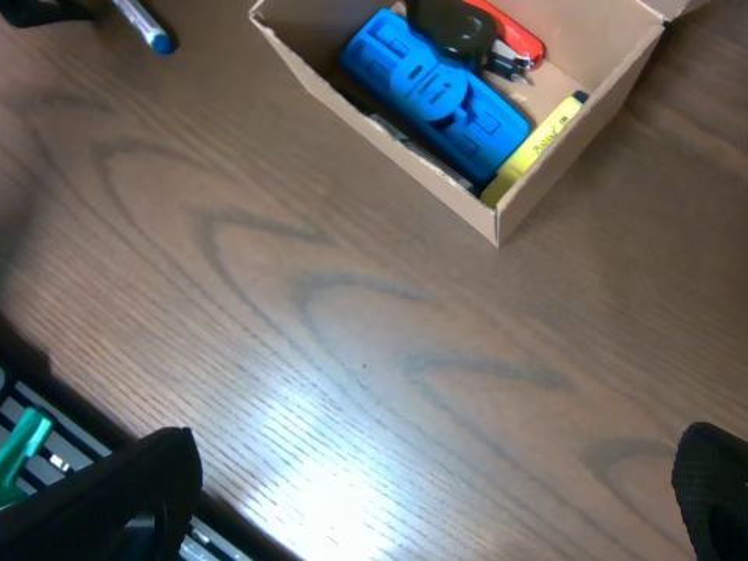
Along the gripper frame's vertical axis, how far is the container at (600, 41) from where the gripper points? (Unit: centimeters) Up 7.6 cm.
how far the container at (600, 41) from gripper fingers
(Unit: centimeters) 30.5 cm.
